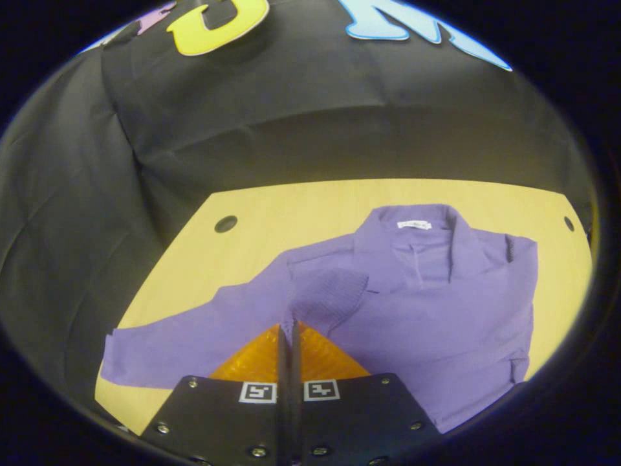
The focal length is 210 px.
How far is the spot at (x=296, y=92) from where the picture was taken? I need it in cm.
around 30.8 centimetres

Answer this for the image: the spot at (x=374, y=301) closer to the camera than the spot at (x=324, y=234)? Yes or no?
yes

How far is the spot at (x=296, y=92) located from the spot at (x=435, y=314)? I need it in cm.
around 44.9 centimetres

How far is the spot at (x=233, y=243) from where the picture was taken? I need it in cm.
around 34.4 centimetres

Is it the case that the spot at (x=435, y=314) is closer to the camera than the spot at (x=295, y=92)? Yes or no?
yes

